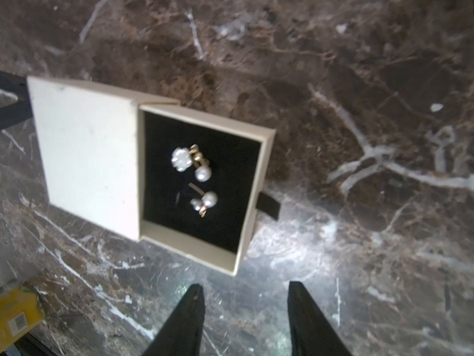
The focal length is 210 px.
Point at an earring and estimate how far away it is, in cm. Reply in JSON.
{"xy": [185, 157], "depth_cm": 11.6}
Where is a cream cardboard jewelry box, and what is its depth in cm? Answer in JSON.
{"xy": [88, 117], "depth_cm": 11.4}
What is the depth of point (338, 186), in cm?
11.9
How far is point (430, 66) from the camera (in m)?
0.093
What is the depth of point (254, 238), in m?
0.145
